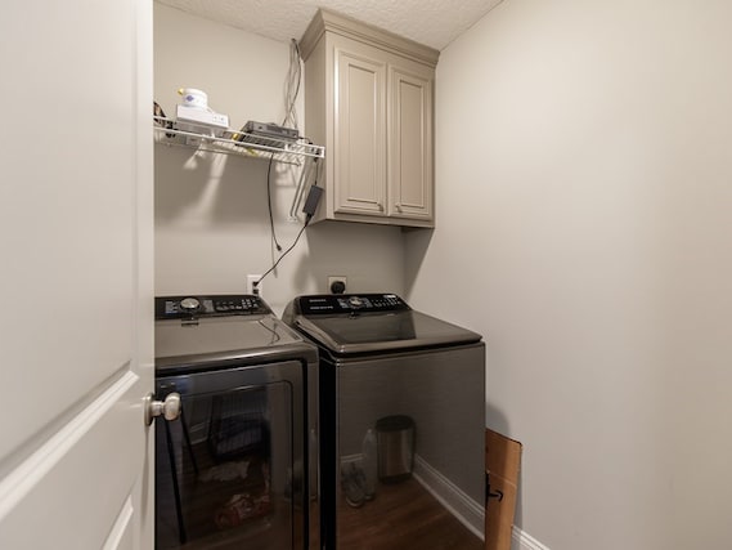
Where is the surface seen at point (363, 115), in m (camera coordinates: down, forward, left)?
(-0.83, 1.64, 0.02)

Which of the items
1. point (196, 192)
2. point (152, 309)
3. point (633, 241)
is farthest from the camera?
point (196, 192)

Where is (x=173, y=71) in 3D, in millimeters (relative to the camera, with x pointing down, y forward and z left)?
(-974, 1517, 926)

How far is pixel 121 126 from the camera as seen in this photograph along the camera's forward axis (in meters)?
0.50

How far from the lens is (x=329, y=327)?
135 centimetres

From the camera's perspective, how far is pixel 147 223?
665 millimetres

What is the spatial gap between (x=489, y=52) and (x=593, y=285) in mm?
1218

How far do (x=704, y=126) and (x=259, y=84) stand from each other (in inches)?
72.4

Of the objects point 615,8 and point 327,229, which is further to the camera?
point 327,229

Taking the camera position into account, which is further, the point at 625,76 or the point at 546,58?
the point at 546,58

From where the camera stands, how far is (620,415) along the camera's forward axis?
42.5 inches

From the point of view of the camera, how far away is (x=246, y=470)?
0.96 metres

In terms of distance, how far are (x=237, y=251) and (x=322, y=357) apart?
84 centimetres

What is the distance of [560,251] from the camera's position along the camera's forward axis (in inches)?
49.7

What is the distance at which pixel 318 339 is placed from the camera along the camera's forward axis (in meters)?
1.21

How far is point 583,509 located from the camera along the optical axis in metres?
1.17

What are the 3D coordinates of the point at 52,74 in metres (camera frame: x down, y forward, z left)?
(-0.19, 0.30, 0.30)

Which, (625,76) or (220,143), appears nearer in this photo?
(625,76)

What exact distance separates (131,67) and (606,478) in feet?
5.72

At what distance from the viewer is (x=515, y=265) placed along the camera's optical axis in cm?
143

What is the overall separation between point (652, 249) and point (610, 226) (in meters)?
0.15

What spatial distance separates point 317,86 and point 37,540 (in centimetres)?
183

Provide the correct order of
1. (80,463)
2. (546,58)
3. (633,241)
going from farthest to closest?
(546,58), (633,241), (80,463)
